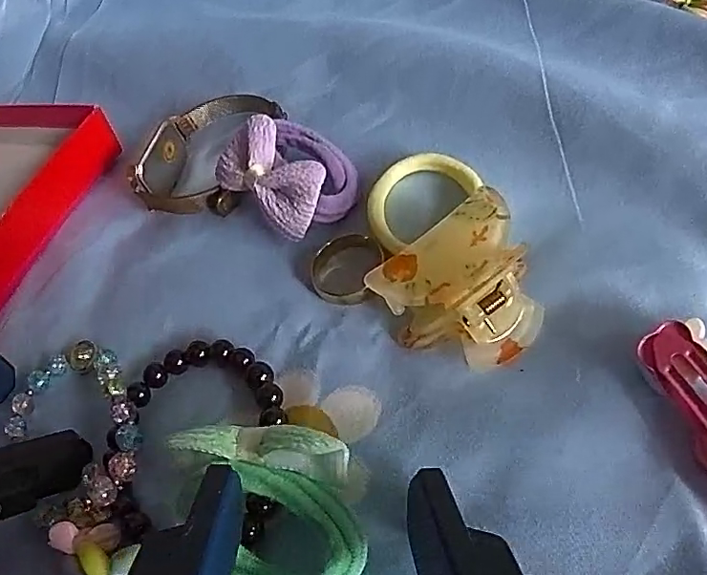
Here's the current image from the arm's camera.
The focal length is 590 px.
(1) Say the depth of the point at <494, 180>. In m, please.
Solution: 0.180 metres
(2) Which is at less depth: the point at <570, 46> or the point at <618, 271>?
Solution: the point at <618, 271>
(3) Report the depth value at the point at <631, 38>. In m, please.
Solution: 0.196 metres
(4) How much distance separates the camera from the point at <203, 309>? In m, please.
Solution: 0.181 metres
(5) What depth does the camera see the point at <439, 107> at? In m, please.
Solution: 0.199 metres
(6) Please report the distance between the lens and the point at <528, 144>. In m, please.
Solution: 0.179 metres
